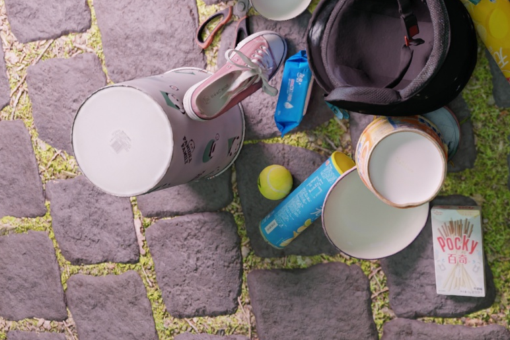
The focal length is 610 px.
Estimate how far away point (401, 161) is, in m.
0.883
